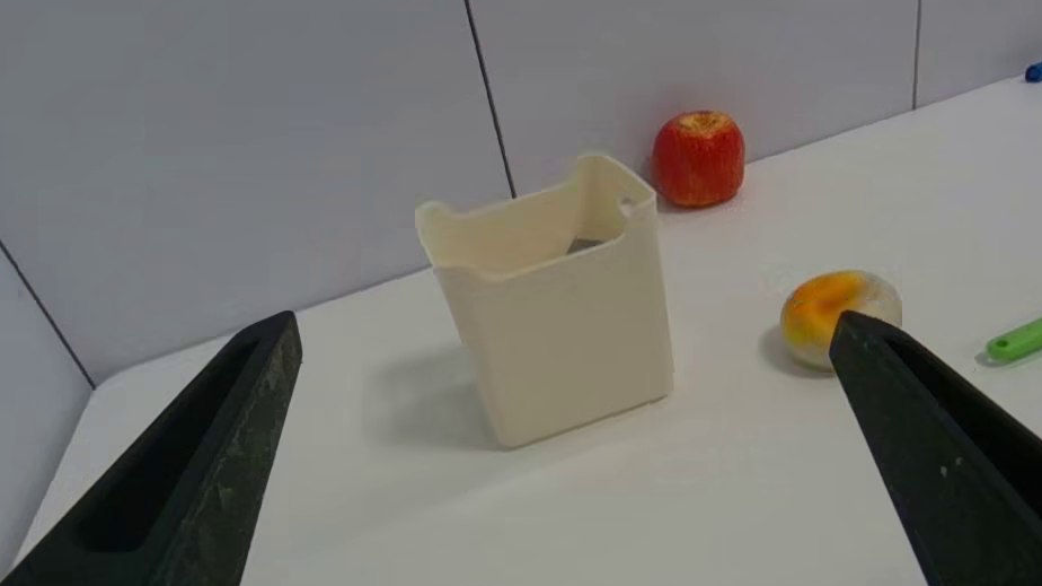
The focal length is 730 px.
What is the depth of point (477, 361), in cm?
38.6
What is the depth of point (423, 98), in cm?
58.7
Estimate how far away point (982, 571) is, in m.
0.084
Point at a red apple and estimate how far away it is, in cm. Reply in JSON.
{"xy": [698, 157], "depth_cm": 59.4}
